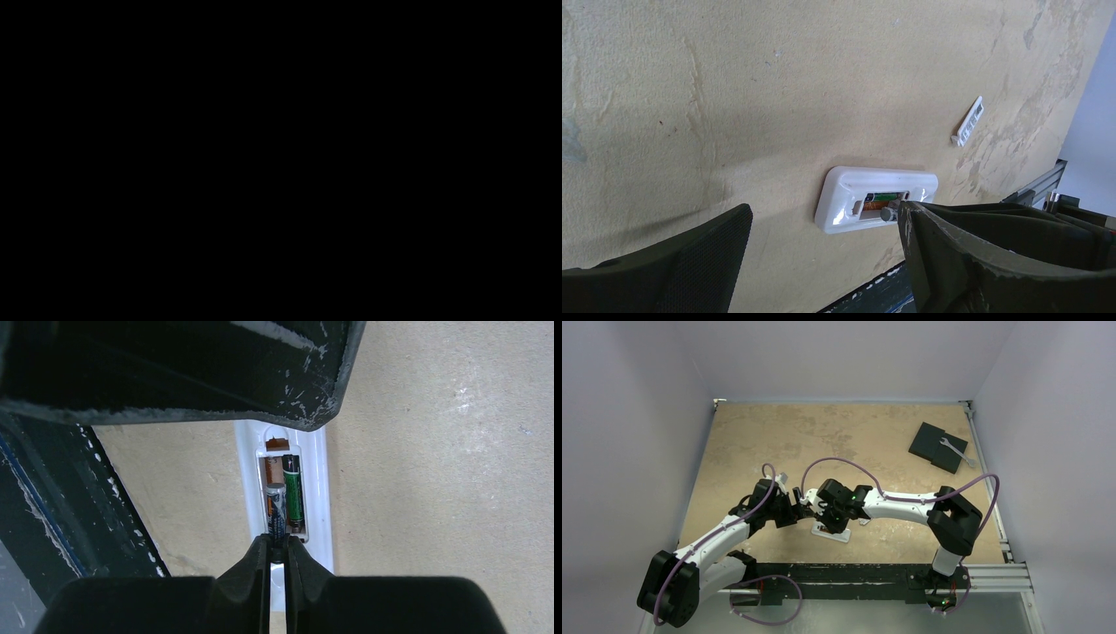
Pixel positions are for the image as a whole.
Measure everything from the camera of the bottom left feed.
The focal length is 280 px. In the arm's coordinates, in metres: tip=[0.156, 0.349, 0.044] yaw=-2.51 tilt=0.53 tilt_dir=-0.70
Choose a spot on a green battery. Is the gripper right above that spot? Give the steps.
Green battery: pixel (293, 495)
Where the gripper would land: (286, 507)
Offset right in the picture ≈ 0.007 m
Offset up in the picture ≈ 0.016 m
Picture right, in the arm's axes = (cos(yaw), sin(yaw)) = (cos(-2.51), sin(-2.51)) = (-0.807, -0.590)
Picture up, in the arm's axes = (-sin(yaw), cos(yaw)) = (0.590, -0.807)
Move = offset right * picture right + offset up * picture up = 0.007 * (-0.807, -0.590) + 0.016 * (0.590, -0.807) = (0.004, -0.017) m
Goal = tip + move = (0.156, 0.349) + (0.004, -0.017) = (0.160, 0.332) m
Length of the move = sqrt(0.004^2 + (-0.017)^2) = 0.017 m
Lined up (within 0.02 m)? 0.017 < 0.02, so yes
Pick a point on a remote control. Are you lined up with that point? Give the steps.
Remote control: pixel (320, 490)
Where the gripper would land: (286, 507)
Offset right in the picture ≈ 0.021 m
Offset up in the picture ≈ 0.018 m
Picture right, in the arm's axes = (cos(yaw), sin(yaw)) = (cos(-2.51), sin(-2.51)) = (-0.807, -0.590)
Picture up, in the arm's axes = (-sin(yaw), cos(yaw)) = (0.590, -0.807)
Move = offset right * picture right + offset up * picture up = 0.021 * (-0.807, -0.590) + 0.018 * (0.590, -0.807) = (-0.006, -0.027) m
Goal = tip + move = (0.156, 0.349) + (-0.006, -0.027) = (0.150, 0.322) m
Length of the move = sqrt((-0.006)^2 + (-0.027)^2) = 0.028 m
Lined up (within 0.02 m)? 0.028 >= 0.02, so no
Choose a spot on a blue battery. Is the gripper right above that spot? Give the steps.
Blue battery: pixel (276, 507)
Where the gripper would land: (286, 507)
Offset right in the picture ≈ 0.000 m
Offset up in the picture ≈ 0.016 m
Picture right, in the arm's axes = (cos(yaw), sin(yaw)) = (cos(-2.51), sin(-2.51)) = (-0.807, -0.590)
Picture up, in the arm's axes = (-sin(yaw), cos(yaw)) = (0.590, -0.807)
Move = offset right * picture right + offset up * picture up = 0.000 * (-0.807, -0.590) + 0.016 * (0.590, -0.807) = (0.009, -0.013) m
Goal = tip + move = (0.156, 0.349) + (0.009, -0.013) = (0.165, 0.336) m
Length of the move = sqrt(0.009^2 + (-0.013)^2) = 0.016 m
Lined up (within 0.02 m)? 0.016 < 0.02, so yes
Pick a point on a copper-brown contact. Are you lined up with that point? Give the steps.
Copper-brown contact: pixel (274, 470)
Where the gripper would land: (286, 507)
Offset right in the picture ≈ -0.003 m
Offset up in the picture ≈ 0.030 m
Picture right, in the arm's axes = (cos(yaw), sin(yaw)) = (cos(-2.51), sin(-2.51)) = (-0.807, -0.590)
Picture up, in the arm's axes = (-sin(yaw), cos(yaw)) = (0.590, -0.807)
Move = offset right * picture right + offset up * picture up = -0.003 * (-0.807, -0.590) + 0.030 * (0.590, -0.807) = (0.020, -0.022) m
Goal = tip + move = (0.156, 0.349) + (0.020, -0.022) = (0.176, 0.327) m
Length of the move = sqrt(0.020^2 + (-0.022)^2) = 0.030 m
Lined up (within 0.02 m)? 0.030 >= 0.02, so no
